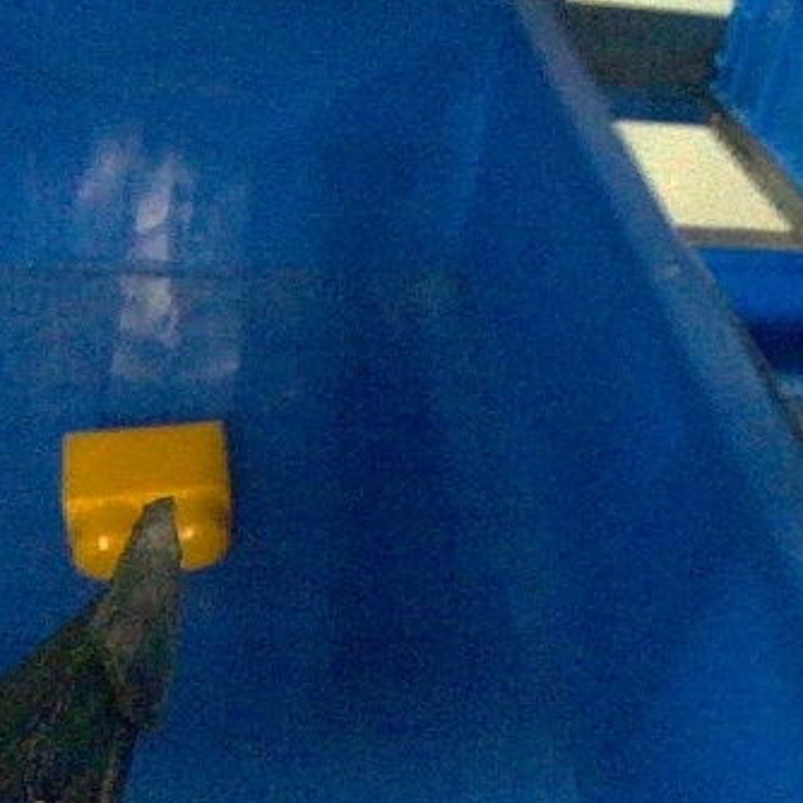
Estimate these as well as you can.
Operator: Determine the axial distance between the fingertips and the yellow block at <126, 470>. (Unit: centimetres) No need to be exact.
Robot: The yellow block at <126, 470> is 24cm ahead.
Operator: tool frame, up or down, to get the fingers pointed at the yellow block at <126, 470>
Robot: Go down.
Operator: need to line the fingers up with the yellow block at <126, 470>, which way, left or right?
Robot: Left, no doubt.
